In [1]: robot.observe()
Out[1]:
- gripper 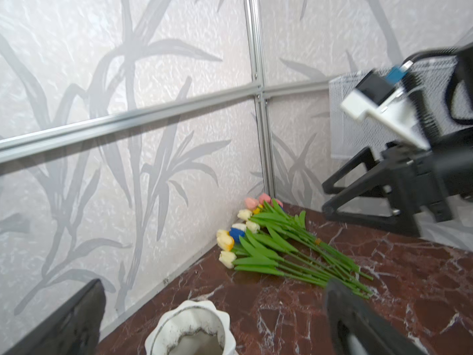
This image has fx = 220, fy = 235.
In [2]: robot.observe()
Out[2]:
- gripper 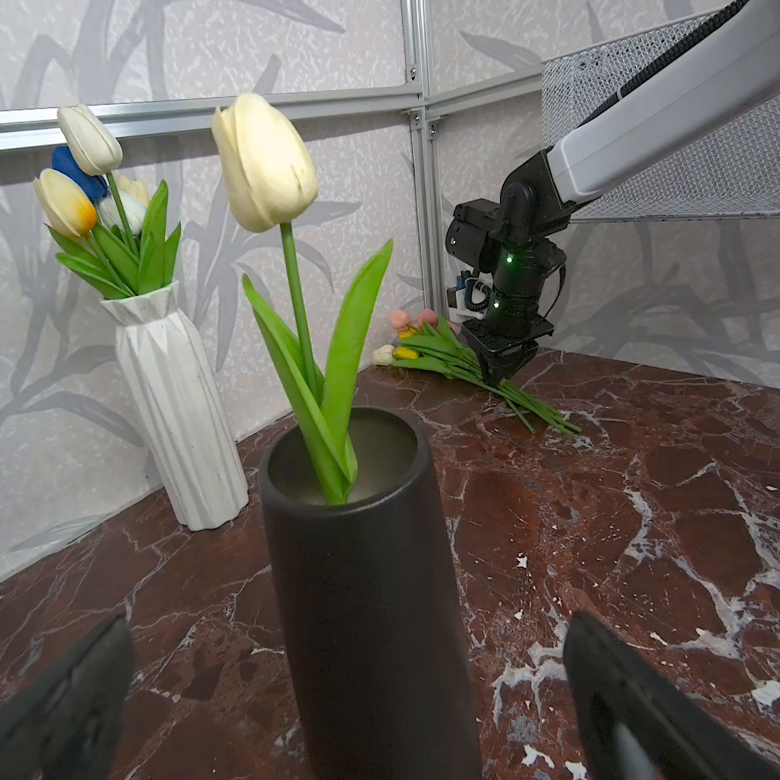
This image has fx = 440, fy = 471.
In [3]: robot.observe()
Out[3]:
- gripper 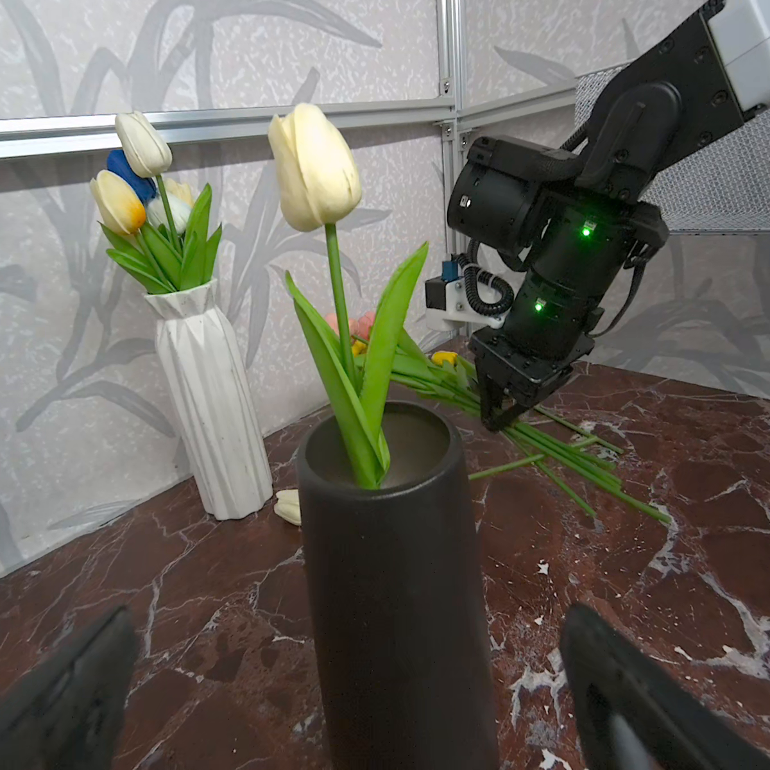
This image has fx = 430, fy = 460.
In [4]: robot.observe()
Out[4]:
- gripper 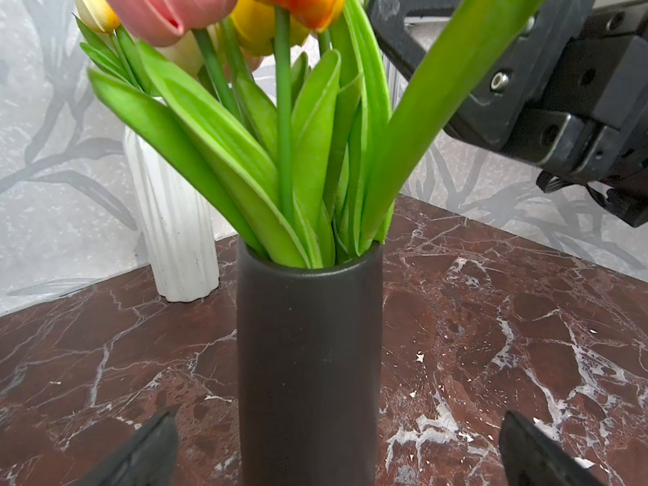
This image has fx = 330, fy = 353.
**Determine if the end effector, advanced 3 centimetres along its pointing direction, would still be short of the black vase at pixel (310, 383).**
Yes.

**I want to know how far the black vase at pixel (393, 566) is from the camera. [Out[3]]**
Its depth is about 15.9 centimetres.

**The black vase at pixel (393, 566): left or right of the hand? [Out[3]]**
For the black vase at pixel (393, 566), it's right.

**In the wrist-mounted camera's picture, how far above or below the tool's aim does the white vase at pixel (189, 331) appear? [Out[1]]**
The white vase at pixel (189, 331) is 13.0 centimetres down.

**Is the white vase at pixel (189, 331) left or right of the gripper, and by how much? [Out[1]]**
Something like 2.1 centimetres left.

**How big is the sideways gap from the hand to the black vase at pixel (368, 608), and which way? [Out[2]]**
Probably 0.9 centimetres right.

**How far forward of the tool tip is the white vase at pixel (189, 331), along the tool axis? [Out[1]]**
Roughly 5.6 centimetres ahead of the tips.

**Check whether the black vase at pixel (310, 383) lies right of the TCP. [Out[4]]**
No.

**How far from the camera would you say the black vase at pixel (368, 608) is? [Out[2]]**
15.8 centimetres or so.

